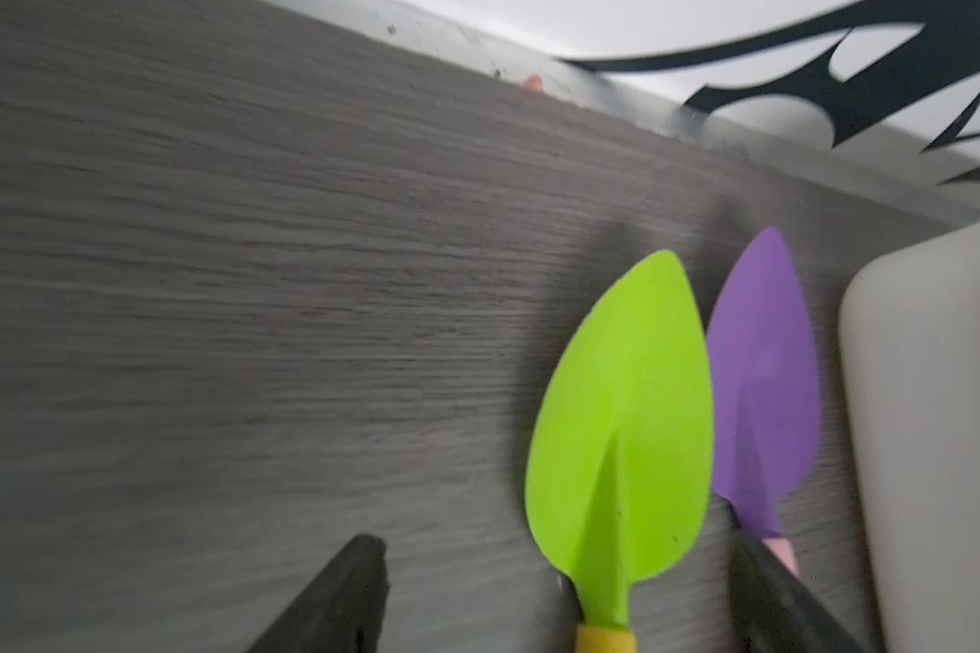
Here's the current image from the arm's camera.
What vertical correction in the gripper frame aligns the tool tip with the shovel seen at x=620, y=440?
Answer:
2.7 centimeters down
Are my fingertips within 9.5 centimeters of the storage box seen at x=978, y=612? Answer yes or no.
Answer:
no
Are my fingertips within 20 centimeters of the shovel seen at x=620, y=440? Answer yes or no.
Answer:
yes
